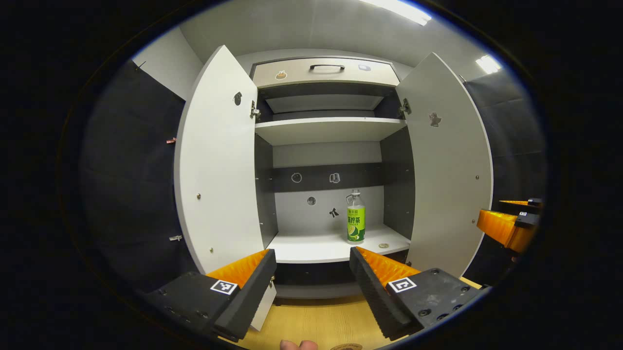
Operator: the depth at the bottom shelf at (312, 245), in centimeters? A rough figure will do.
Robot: 51 cm
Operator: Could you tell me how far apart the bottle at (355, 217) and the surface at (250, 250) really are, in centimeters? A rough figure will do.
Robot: 34 cm
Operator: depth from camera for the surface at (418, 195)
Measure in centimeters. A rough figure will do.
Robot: 38 cm
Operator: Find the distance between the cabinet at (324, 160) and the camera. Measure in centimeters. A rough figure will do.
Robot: 67 cm
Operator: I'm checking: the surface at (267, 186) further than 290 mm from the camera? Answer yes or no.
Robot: yes
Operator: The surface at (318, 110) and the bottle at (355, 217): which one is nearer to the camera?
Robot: the bottle at (355, 217)
